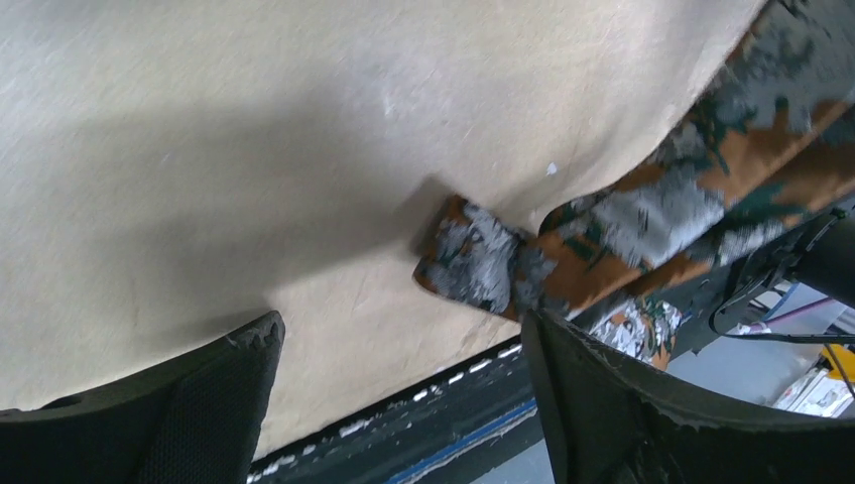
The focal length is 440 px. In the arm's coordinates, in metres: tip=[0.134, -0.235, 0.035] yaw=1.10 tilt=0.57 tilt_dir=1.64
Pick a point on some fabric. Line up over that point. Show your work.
Fabric: pixel (749, 166)
Spot straight below the gripper: (379, 278)
Gap right in the image ≈ 0.095 m
Gap up in the image ≈ 0.053 m
Image right, in the arm's axes = (cos(yaw), sin(yaw)) = (cos(1.10), sin(1.10)) = (0.454, 0.891)
Image up, in the arm's axes = (-sin(yaw), cos(yaw)) = (-0.891, 0.454)
Move = gap right × image right + gap up × image up = 0.095 × (0.454, 0.891) + 0.053 × (-0.891, 0.454) = (-0.004, 0.109) m
New position = tip + move = (0.134, -0.235) + (-0.004, 0.109) = (0.130, -0.126) m
Length of the move = √((-0.004)² + 0.109²) = 0.109 m
Lined up before the move (within 0.02 m)? 0.109 ≥ 0.02, so no
